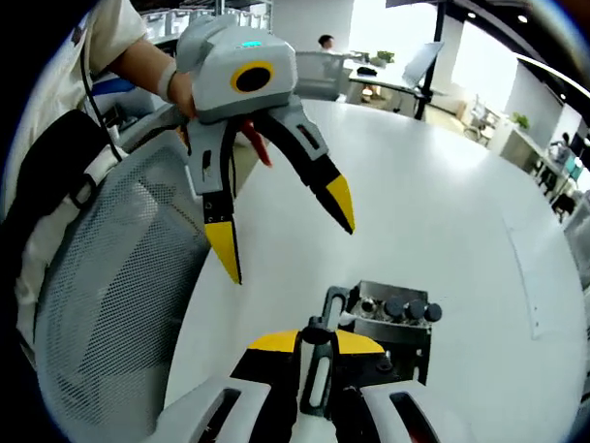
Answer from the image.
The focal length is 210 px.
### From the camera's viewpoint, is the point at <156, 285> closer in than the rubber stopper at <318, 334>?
no

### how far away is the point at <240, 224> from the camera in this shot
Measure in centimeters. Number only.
30

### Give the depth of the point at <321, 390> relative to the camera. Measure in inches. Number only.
6

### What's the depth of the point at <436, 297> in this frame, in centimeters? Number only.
22

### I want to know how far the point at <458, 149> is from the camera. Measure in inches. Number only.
20

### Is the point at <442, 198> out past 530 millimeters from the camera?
no

